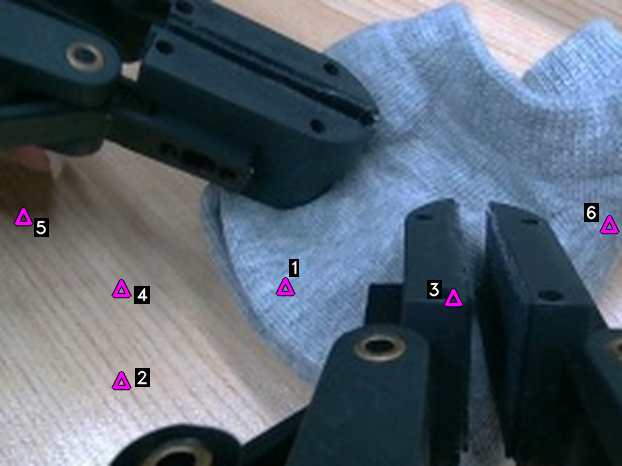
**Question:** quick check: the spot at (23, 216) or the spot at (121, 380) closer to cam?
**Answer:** spot at (121, 380)

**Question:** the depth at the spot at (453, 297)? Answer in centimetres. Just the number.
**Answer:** 7.3

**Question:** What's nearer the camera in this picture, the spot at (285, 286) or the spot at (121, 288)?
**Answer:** spot at (285, 286)

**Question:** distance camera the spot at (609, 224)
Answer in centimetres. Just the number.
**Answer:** 8.9

